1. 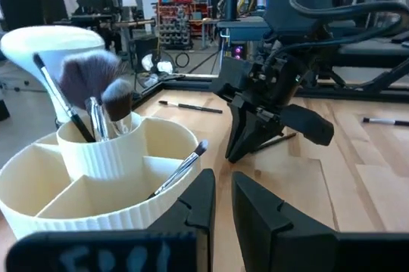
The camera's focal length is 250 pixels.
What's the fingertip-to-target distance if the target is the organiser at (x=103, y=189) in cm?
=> 10.5cm
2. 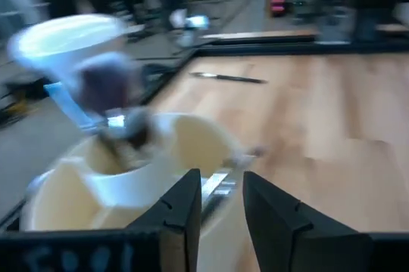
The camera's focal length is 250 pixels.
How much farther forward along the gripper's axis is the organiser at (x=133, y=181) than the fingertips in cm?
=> 3.0cm
